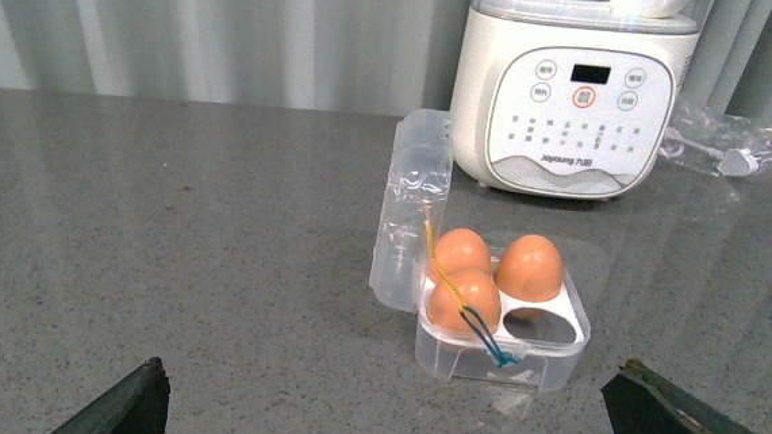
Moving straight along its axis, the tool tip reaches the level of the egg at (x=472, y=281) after 187 millimeters.
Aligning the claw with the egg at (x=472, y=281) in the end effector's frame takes 69 millimeters to the right and 94 millimeters down.
